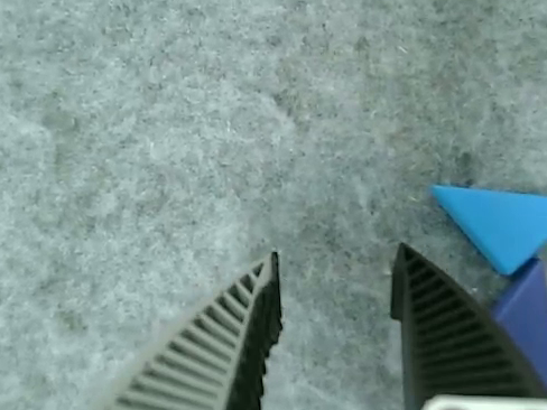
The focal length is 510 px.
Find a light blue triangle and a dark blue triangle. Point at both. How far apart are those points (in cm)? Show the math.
Light blue triangle: pixel (509, 225), depth ≈ 15.0 cm
Dark blue triangle: pixel (521, 310), depth ≈ 14.5 cm
Difference across the image ≈ 2.4 cm
Depth difference = 15.0 - 14.5 = 0.5 cm
Distance = √(difference across the image² + depth difference²) = √(2.4² + 0.5²) = 2.5 cm
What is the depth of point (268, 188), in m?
0.16
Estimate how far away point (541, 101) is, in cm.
16.7
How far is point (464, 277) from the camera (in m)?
0.16
